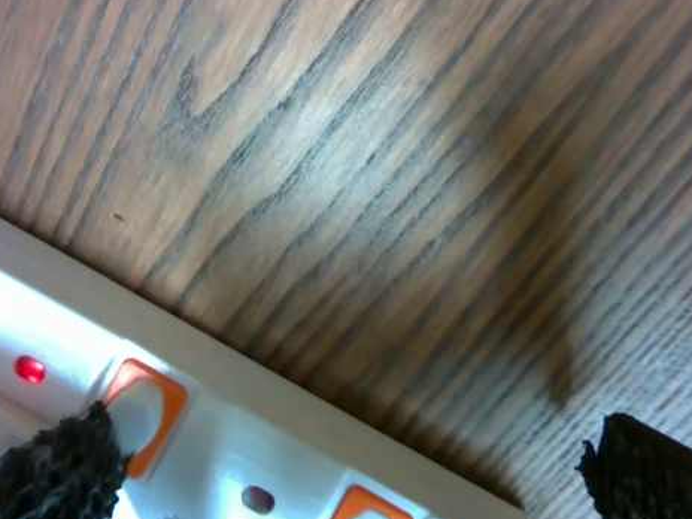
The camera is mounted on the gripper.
point (273, 480) depth from viewpoint	9.8 cm
point (397, 285) depth (from camera)	10.8 cm
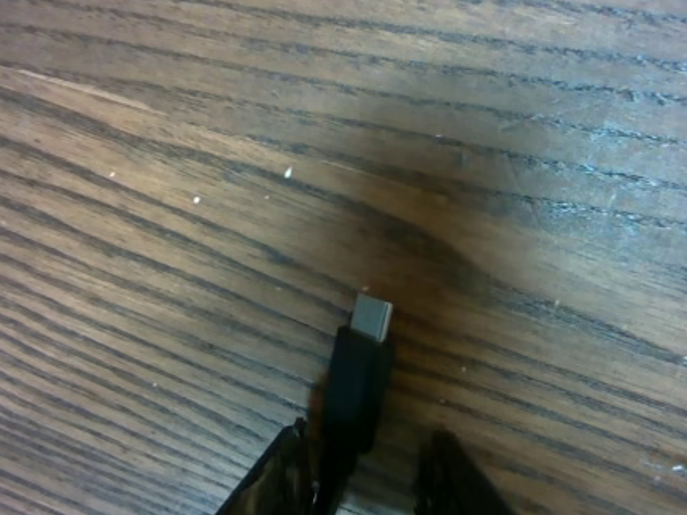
point (430, 291) depth from viewpoint	9.5 cm
point (69, 7) depth (from camera)	10.7 cm
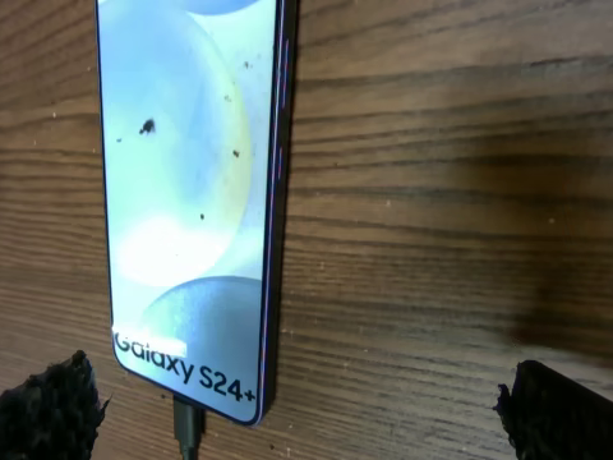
point (173, 404) depth from viewpoint	16.7 cm
point (302, 115) depth (from camera)	12.4 cm
